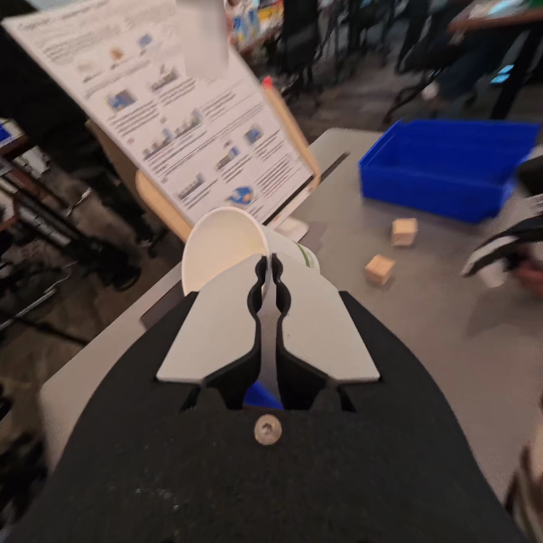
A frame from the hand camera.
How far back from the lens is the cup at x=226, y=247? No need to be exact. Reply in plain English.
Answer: Measured from the camera, the cup at x=226, y=247 is 6 inches away.
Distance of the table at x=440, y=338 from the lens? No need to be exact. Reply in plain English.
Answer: Seen from the camera, the table at x=440, y=338 lies at a depth of 15 inches.
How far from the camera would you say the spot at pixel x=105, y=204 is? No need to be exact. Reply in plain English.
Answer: Looking through the camera, the spot at pixel x=105, y=204 is about 60 inches away.
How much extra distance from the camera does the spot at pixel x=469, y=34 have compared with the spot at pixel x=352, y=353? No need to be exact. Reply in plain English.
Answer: Subtracting the depth of the spot at pixel x=352, y=353 from that of the spot at pixel x=469, y=34 gives 55 inches.
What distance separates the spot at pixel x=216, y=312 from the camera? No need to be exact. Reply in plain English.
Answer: The distance between the lens and the spot at pixel x=216, y=312 is 3 inches.
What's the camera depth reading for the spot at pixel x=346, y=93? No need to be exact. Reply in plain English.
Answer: From where the picture was taken, the spot at pixel x=346, y=93 is about 108 inches away.
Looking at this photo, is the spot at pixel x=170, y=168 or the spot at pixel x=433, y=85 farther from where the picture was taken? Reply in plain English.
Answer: Measured from the camera, the farther of the spot at pixel x=170, y=168 and the spot at pixel x=433, y=85 is the spot at pixel x=433, y=85.
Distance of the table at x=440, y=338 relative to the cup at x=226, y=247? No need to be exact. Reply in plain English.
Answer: The straight-line distance between the cup at x=226, y=247 and the table at x=440, y=338 is 16 inches.
